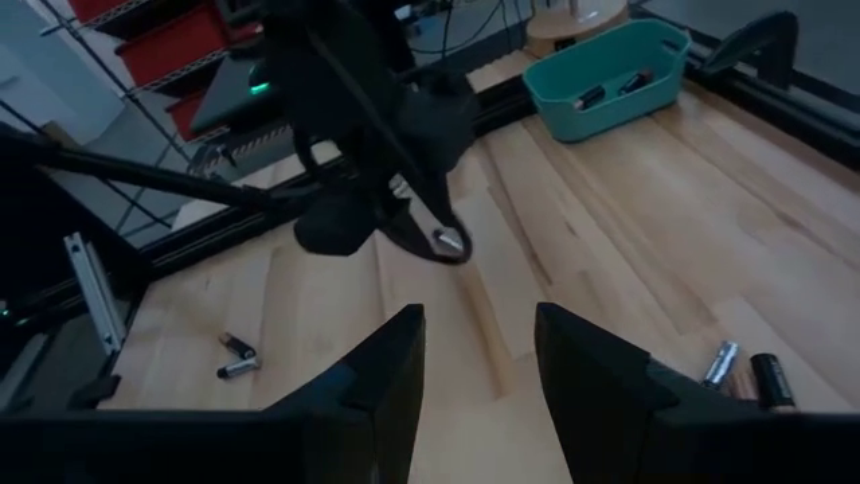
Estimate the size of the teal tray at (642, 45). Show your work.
True size ~ 15.5 cm
Edges: (538, 109), (689, 46)
Size in the image = sqrt((689 - 538)**2 + (109 - 46)**2) = 164 px
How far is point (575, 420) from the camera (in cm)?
8.1
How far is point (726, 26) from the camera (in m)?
2.015
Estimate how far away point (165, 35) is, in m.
2.137
